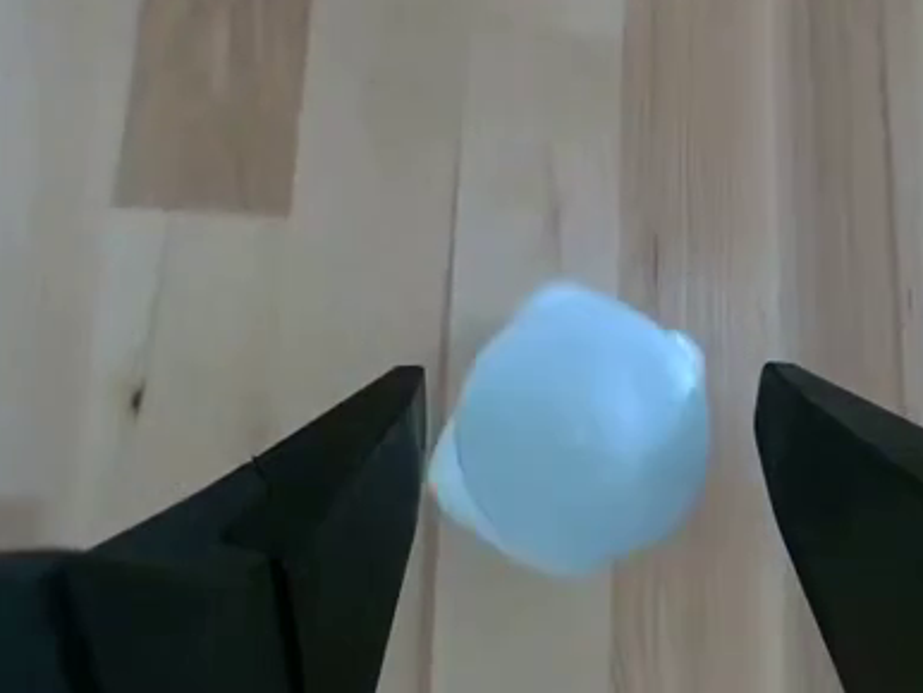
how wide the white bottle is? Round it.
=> 4 cm
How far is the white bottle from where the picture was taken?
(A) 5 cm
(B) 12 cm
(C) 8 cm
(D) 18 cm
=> (B)
